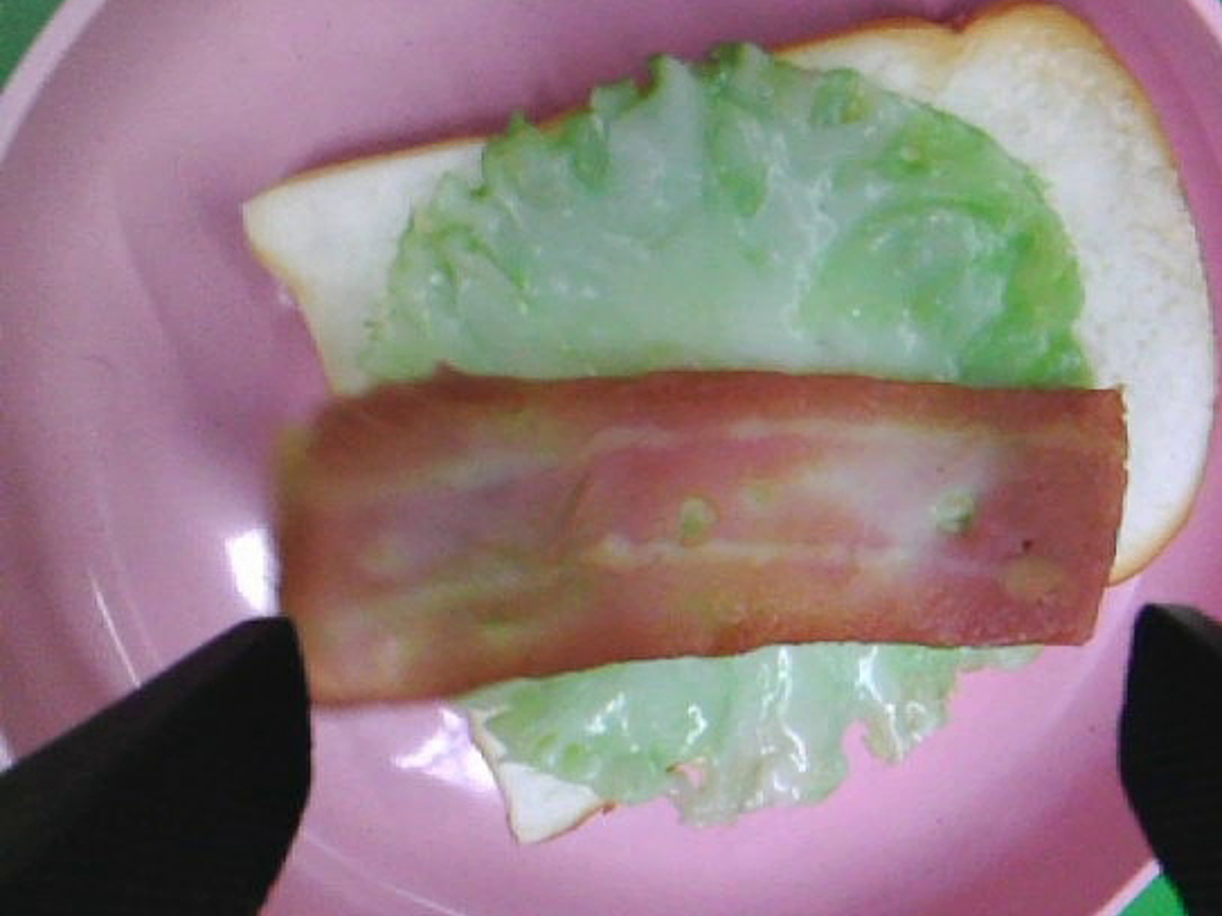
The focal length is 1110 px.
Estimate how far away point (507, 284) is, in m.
0.153
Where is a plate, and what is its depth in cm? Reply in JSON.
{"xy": [237, 48], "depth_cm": 15.7}
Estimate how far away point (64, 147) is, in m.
0.145
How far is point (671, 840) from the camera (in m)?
0.203
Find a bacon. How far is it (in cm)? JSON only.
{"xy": [487, 527], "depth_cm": 15.6}
